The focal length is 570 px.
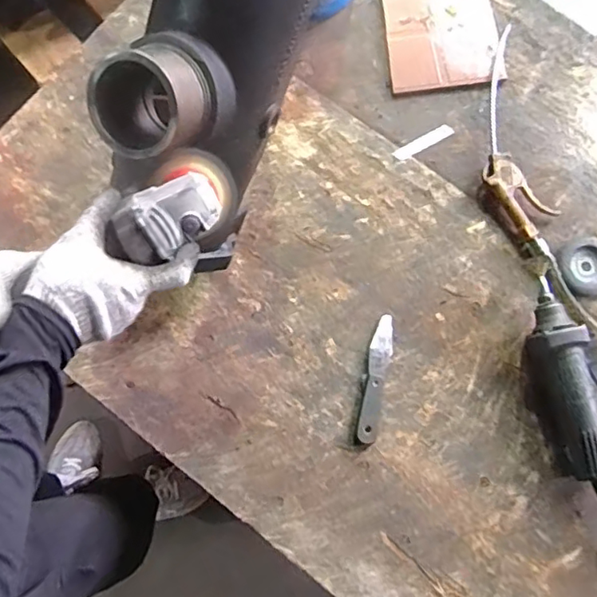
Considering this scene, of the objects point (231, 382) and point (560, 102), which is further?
point (560, 102)

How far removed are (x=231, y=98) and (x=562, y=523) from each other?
720 millimetres

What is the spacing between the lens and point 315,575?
0.750m

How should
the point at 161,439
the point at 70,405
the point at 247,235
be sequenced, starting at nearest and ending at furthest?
the point at 161,439 < the point at 247,235 < the point at 70,405

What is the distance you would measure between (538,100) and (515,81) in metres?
0.048

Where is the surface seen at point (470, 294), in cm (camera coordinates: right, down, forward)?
(25.6, -0.6, 86.2)

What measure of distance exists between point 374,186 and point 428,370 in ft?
0.962

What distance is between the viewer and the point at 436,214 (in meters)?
0.884

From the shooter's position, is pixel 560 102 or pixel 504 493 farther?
pixel 560 102

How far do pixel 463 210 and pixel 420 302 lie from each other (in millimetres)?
163

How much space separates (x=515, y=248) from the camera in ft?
2.878

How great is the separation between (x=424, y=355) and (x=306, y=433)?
20.7cm

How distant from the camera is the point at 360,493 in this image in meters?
0.786

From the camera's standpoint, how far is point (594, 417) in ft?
2.552

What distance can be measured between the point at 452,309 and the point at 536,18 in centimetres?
51.6

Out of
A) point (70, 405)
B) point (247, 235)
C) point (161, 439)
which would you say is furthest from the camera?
point (70, 405)

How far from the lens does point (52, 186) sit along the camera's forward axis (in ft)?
2.842

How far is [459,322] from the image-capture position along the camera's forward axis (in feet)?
2.800

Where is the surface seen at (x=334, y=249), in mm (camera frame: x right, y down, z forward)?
(53, -74, 861)

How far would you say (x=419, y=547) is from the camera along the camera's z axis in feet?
2.546

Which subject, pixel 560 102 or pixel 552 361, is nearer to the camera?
pixel 552 361

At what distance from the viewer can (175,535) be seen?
46.87 inches

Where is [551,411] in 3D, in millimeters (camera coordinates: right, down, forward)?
(354, 159, 812)
